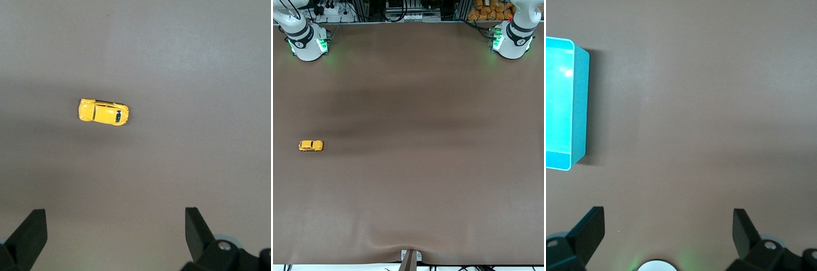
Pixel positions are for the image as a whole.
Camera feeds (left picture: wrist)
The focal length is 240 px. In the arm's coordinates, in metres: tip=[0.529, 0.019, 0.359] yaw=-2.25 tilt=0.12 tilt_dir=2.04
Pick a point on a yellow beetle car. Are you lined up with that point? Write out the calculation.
Yellow beetle car: at (103, 112)
Spot straight below the gripper: (133, 116)
Offset right in the picture: about -0.057 m
Offset up in the picture: about 0.015 m
Picture right, in the arm's axes = (cos(yaw), sin(yaw)) = (cos(-2.25), sin(-2.25)) = (-0.628, -0.778)
Picture up, in the arm's axes = (-sin(yaw), cos(yaw)) = (0.778, -0.628)
Move = offset right * picture right + offset up * picture up = -0.057 * (-0.628, -0.778) + 0.015 * (0.778, -0.628) = (0.047, 0.035) m
Goal = tip + move = (0.529, 0.019) + (0.047, 0.035) = (0.576, 0.054) m
Length of the move = sqrt(0.047^2 + 0.035^2) = 0.059 m
Lined up (within 0.02 m)? 0.059 >= 0.02, so no
